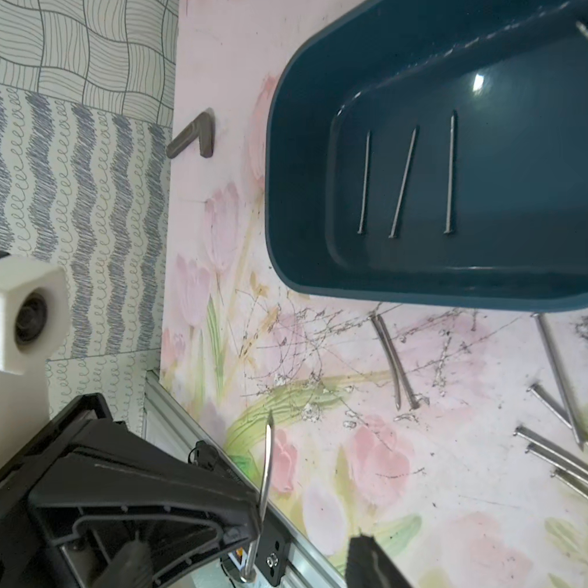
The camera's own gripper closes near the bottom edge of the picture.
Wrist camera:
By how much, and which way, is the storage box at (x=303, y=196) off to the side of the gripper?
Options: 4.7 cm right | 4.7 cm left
4.7 cm right
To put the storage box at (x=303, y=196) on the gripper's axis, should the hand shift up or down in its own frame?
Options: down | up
up
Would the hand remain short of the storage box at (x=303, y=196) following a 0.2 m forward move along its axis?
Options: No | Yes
Yes
